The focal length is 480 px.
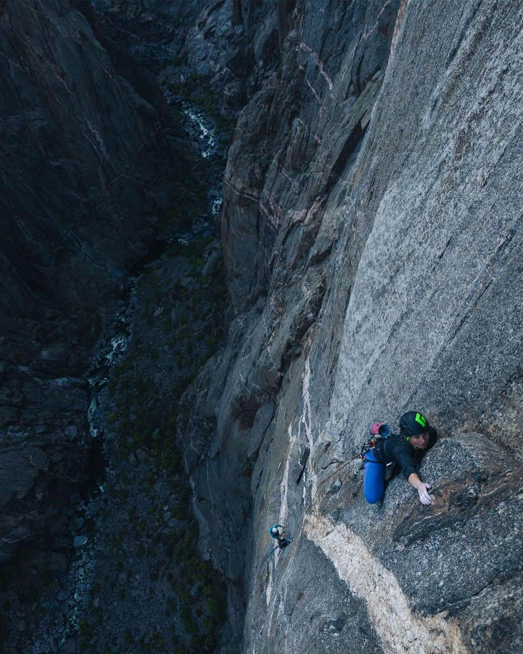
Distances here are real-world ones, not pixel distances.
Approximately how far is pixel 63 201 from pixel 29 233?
4486 mm

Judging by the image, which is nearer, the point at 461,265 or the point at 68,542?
the point at 461,265

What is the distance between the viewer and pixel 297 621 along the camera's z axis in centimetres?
1138

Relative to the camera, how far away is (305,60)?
2723cm

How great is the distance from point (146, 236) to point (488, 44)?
141 ft

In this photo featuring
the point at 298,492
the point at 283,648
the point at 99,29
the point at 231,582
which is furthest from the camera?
the point at 99,29

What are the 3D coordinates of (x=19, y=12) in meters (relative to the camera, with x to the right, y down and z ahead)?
(-19.46, -25.19, 38.66)

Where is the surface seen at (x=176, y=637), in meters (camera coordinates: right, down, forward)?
(-4.74, 17.31, 26.86)

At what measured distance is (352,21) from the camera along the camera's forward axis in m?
22.5

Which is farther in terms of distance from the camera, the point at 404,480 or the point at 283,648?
the point at 283,648

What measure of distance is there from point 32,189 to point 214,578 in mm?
34205

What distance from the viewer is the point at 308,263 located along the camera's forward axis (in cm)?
2059

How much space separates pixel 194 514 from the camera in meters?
30.5

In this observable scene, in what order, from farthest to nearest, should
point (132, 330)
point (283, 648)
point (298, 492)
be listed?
point (132, 330) > point (298, 492) > point (283, 648)

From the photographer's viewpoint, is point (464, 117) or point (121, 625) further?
point (121, 625)

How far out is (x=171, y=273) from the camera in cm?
4497

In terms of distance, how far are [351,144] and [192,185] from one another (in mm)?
35684

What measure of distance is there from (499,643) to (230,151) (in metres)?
32.1

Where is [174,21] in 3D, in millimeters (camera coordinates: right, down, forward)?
(-12106, -42555, 67062)

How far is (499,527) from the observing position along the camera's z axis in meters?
6.00

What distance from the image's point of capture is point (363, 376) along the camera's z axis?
40.0 feet

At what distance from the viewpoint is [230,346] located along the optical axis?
101ft

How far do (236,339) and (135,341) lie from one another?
47.1 ft
